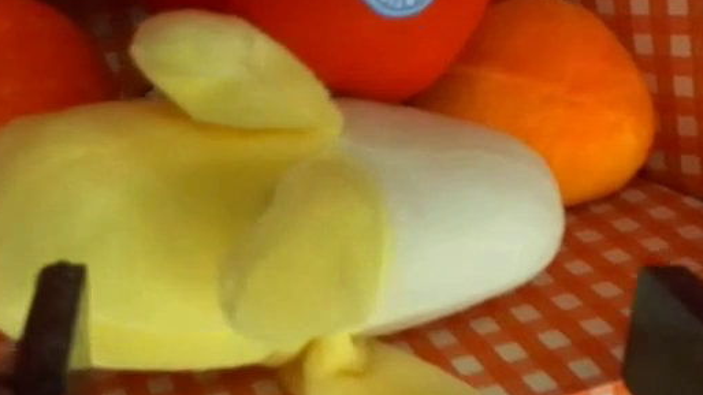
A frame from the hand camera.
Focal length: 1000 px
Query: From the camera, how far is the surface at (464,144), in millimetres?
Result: 210 millimetres
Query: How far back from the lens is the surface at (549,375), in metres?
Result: 0.223 metres
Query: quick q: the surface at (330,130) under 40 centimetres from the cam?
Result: Yes
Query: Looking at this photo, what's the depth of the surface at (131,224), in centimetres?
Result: 16.9 centimetres
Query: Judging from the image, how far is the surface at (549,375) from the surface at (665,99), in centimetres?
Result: 9.3 centimetres
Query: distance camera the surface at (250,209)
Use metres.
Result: 0.177 metres
